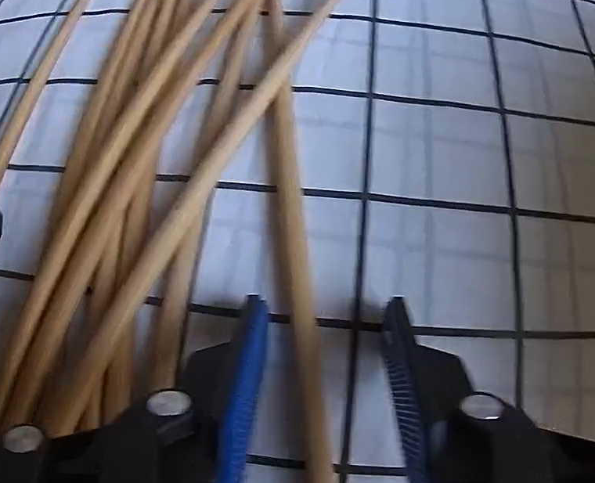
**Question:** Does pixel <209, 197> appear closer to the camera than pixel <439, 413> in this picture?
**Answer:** no

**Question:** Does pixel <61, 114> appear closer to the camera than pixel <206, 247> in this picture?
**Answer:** no

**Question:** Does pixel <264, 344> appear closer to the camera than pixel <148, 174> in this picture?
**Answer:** yes

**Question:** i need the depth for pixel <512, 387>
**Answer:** 119 mm

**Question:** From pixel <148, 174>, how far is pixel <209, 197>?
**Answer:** 21 mm

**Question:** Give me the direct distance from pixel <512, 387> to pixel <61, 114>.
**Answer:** 174 mm

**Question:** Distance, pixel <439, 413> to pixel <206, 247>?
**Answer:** 84 mm

